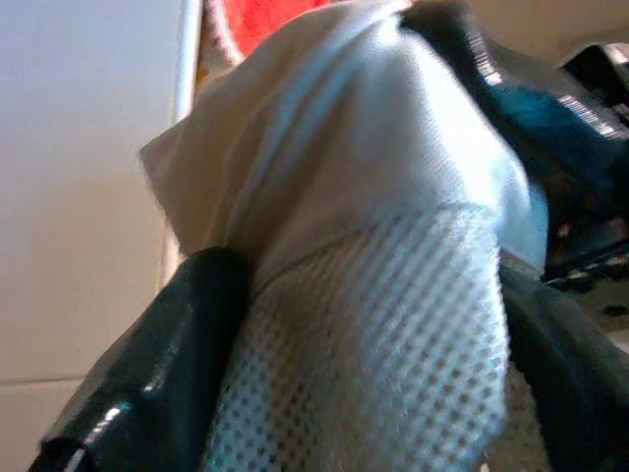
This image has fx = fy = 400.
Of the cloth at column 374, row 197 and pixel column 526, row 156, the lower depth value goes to the cloth at column 374, row 197.
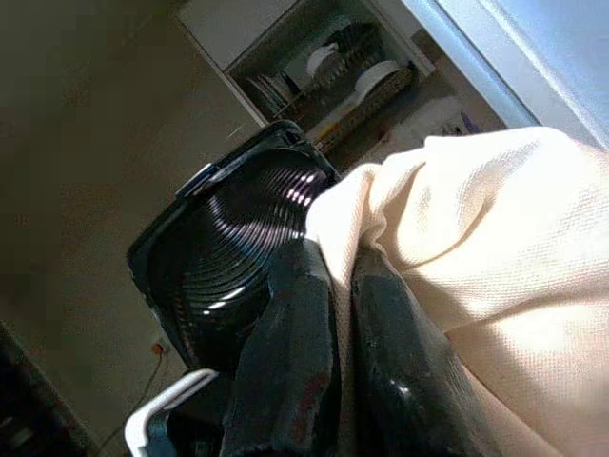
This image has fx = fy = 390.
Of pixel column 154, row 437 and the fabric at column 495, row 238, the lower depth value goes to the fabric at column 495, row 238.
